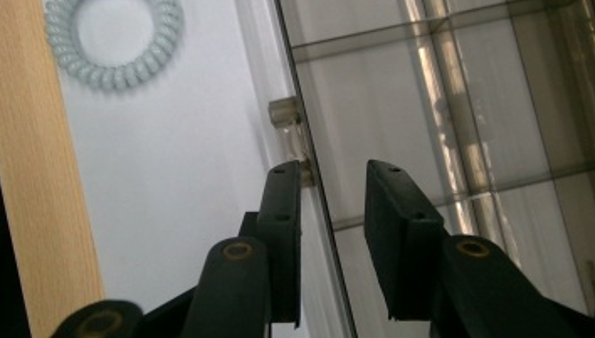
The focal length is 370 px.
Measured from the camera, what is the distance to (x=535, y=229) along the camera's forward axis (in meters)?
0.161

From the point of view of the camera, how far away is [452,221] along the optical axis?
16.0 centimetres

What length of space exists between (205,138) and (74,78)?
0.060 metres

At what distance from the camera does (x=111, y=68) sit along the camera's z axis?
15.3cm

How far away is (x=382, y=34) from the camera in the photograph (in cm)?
16.1

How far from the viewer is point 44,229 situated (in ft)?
0.553

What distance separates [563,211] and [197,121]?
6.50 inches

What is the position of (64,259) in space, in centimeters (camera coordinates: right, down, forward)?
(-10.7, 4.2, 16.8)

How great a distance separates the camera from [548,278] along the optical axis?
0.160 metres

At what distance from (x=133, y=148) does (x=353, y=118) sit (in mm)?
94

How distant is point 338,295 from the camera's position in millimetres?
156

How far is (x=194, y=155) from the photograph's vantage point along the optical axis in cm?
15.5

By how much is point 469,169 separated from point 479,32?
0.204 ft

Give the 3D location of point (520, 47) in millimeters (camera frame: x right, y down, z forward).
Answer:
(101, -55, 163)

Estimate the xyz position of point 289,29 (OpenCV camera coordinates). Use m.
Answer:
(-0.003, -0.061, 0.159)

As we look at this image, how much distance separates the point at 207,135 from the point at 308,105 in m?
0.045

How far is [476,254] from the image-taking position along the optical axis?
67mm

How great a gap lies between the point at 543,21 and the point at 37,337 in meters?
0.271
